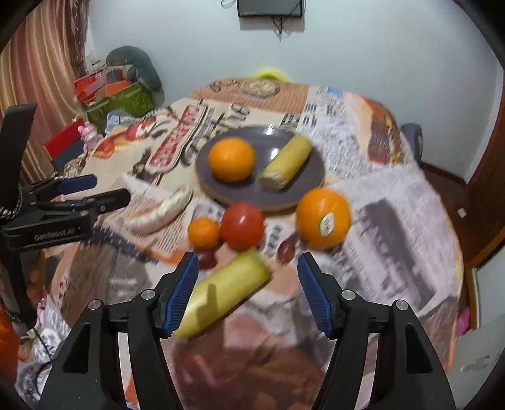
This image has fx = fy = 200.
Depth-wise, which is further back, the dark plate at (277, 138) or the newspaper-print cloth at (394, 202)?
dark plate
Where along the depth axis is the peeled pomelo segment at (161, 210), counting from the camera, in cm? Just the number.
22.1
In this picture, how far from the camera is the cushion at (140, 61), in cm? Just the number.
98.8
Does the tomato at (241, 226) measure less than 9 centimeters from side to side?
Yes.
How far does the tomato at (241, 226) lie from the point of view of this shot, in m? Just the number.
0.189
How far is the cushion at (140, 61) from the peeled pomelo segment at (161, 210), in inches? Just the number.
60.1
